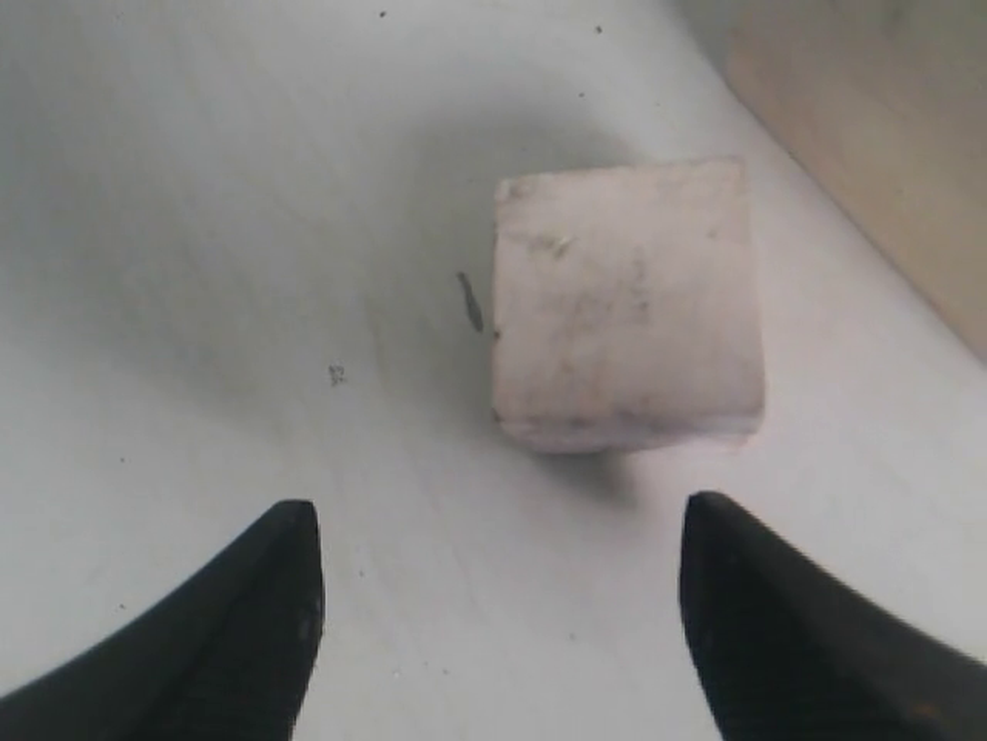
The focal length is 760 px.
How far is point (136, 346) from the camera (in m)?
0.171
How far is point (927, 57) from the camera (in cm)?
10.3
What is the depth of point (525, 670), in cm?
13.8
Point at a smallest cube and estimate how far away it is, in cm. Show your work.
Location: (628, 323)
Endpoints: (609, 170), (633, 448)
Size in the image = sqrt((633 - 609)**2 + (448 - 170)**2) = 279 px
Physical size ~ 4.3 cm
Distance from the camera = focal length * physical size / size in the image = 760 * 4.3 / 279 = 11.7 cm
